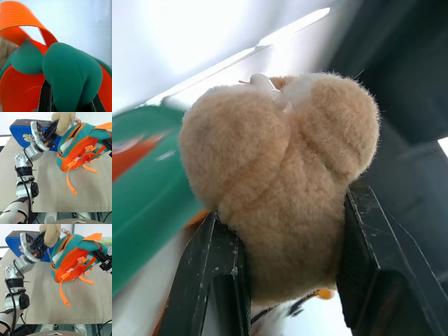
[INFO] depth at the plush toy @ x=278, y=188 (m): 0.068
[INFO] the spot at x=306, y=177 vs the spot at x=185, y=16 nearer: spot at x=306, y=177
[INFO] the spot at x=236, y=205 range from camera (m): 0.068
